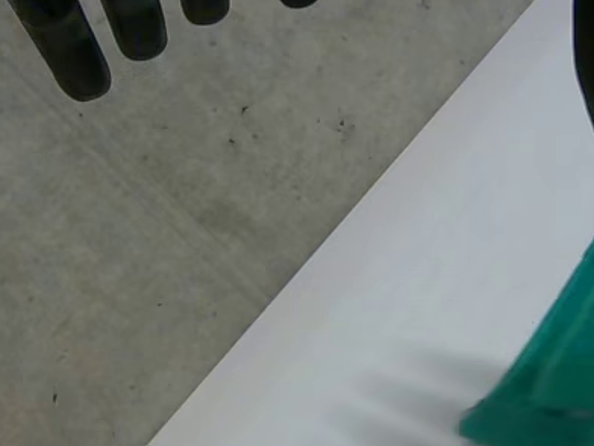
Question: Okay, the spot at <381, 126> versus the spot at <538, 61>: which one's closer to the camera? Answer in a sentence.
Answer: The spot at <538, 61> is closest.

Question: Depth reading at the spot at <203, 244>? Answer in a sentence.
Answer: The spot at <203, 244> sits about 633 mm away.

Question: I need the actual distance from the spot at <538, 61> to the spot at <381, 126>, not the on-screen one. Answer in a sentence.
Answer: I'd say 199 mm.

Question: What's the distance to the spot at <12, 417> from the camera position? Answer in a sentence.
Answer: The camera is 559 mm from the spot at <12, 417>.

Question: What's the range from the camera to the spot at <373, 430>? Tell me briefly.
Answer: 308 mm or so.

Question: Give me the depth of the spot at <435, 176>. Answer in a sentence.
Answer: It's roughly 550 mm from the lens.

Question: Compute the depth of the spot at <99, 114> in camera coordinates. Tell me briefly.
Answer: Depth: 605 mm.

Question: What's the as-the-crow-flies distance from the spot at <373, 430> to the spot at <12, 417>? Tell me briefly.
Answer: Close to 403 mm.

